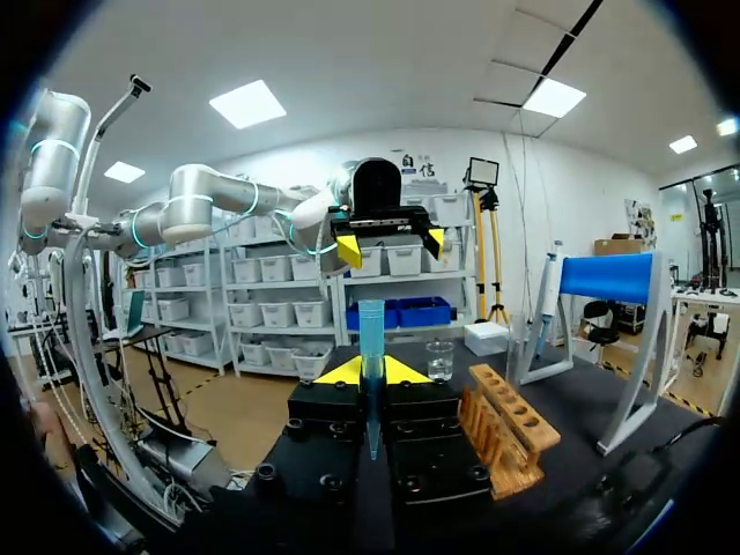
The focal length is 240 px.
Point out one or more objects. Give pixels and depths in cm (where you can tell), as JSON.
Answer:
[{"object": "pipette", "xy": [544, 305], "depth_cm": 37.7}, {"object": "clear test tube", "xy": [370, 330]}]

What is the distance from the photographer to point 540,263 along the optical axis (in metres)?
2.40

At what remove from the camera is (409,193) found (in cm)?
249.2

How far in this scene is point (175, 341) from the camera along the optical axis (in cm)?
215.8

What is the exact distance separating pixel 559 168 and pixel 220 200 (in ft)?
11.87

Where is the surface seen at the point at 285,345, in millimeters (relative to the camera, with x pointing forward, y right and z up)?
(2234, -896, -748)

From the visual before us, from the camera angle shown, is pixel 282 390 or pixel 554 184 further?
pixel 554 184

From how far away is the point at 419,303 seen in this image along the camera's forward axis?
7.611 ft

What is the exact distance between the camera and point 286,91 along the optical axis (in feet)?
5.51

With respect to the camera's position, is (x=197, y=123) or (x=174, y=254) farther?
(x=174, y=254)

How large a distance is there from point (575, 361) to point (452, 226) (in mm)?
1636

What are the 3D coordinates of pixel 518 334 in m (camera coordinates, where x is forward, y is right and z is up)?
(0.252, 0.174, -0.078)

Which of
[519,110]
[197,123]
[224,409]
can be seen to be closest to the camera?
[224,409]

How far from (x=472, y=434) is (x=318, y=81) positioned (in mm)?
2388

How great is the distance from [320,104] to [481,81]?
156.1 cm

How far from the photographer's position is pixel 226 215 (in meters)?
2.16

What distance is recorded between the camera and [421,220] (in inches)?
12.76

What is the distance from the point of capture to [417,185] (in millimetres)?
2486
